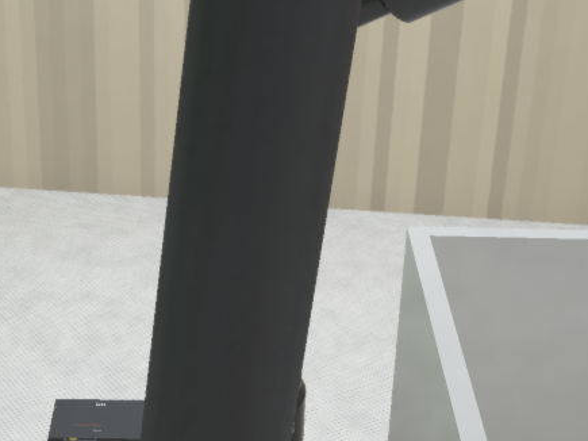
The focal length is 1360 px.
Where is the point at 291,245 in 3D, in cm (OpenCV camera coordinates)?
(-0.1, 1.0, 52.0)

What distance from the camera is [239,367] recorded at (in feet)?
1.743

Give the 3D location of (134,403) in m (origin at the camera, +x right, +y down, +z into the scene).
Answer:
(-0.089, 0.102, 0.753)

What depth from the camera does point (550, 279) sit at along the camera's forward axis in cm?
85.7

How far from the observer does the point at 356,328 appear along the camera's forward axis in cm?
277.1

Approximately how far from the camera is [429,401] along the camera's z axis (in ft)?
2.434

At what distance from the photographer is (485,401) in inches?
35.22

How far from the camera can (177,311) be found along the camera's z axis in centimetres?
53.2

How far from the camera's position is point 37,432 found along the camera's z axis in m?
2.386

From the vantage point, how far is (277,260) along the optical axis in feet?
1.699

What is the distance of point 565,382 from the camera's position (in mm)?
890

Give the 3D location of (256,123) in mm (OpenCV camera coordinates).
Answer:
(-14, -35, 496)
